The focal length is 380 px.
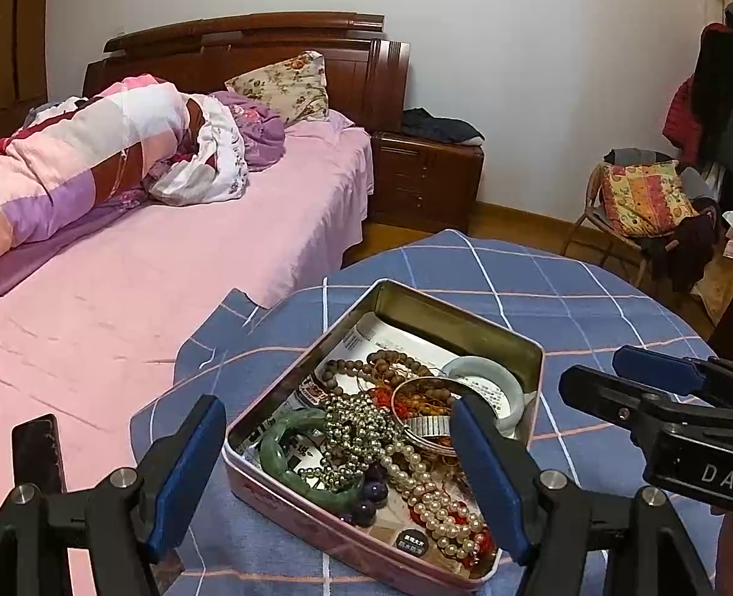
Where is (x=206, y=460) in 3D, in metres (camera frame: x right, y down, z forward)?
(-0.043, 0.045, 0.091)

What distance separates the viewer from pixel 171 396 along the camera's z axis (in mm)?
310

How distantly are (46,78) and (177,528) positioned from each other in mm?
3472

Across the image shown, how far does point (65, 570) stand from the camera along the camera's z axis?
49mm

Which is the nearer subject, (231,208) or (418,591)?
(418,591)

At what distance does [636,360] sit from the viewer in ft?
0.57

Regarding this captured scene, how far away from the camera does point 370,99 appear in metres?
1.69

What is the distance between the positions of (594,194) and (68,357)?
71.30 inches

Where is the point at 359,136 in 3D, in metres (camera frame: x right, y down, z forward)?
(-0.024, -0.726, 1.612)

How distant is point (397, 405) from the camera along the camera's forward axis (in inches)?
9.38

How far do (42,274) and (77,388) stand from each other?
37.0cm

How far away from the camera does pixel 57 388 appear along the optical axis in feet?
1.23

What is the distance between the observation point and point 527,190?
82.49 inches

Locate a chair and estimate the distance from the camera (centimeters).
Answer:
[595,216], 133.1 centimeters

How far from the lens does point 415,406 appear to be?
23.8cm

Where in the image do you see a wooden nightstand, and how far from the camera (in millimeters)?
(425, 178), 1746 millimeters

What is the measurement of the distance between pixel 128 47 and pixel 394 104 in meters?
1.71

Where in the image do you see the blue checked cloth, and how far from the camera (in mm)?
(568, 283), 444 mm

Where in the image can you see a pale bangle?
(487, 395)

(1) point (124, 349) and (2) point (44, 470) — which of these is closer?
(2) point (44, 470)

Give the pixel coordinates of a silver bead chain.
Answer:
[357,419]

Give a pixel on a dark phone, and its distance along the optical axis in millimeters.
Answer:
(36, 450), 288 millimeters

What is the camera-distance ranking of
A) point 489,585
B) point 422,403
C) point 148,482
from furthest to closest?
1. point 422,403
2. point 489,585
3. point 148,482
